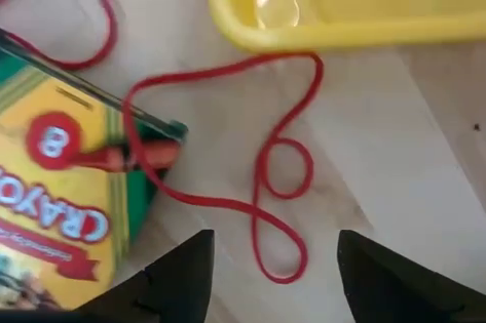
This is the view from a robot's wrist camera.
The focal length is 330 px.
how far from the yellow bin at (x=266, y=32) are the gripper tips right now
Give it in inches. 2.6
